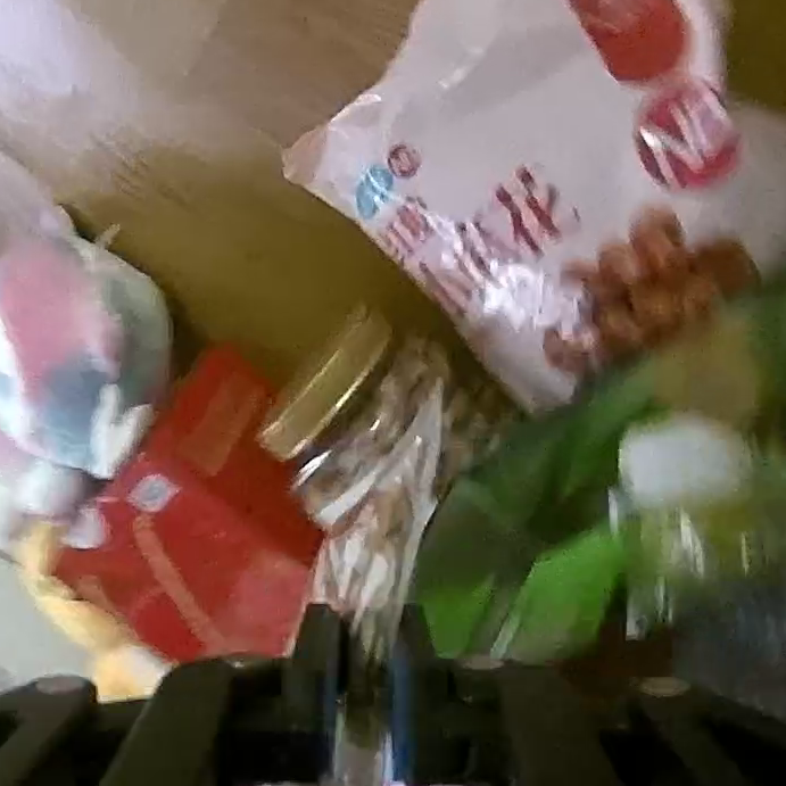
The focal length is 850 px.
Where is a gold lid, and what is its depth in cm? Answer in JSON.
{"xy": [327, 385], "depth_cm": 39.4}
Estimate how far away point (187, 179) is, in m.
0.475
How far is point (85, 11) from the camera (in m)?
0.414
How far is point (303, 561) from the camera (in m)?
0.458
